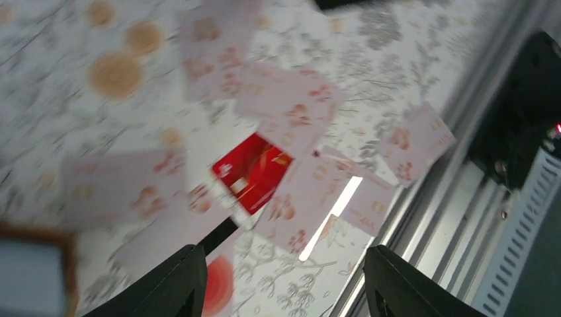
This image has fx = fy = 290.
Q1. To narrow the gap between the red card at pixel (250, 170) and the pale pinkish-white credit card at pixel (417, 141) by nudging only the pale pinkish-white credit card at pixel (417, 141), which side of the pale pinkish-white credit card at pixel (417, 141) do you touch, right or left, in the camera's view?
A1. right

Q2. If the pale VIP card at pixel (123, 187) drifted to the left in the image, would it gain clearance from the red card at pixel (250, 170)?
A2. yes

Q3. Suppose wrapping paper unrolled sideways across the frame reached the pale VIP card at pixel (123, 187) first and the pale pinkish-white credit card at pixel (417, 141) second. Which edge, left or right, did it start at?
A3. left

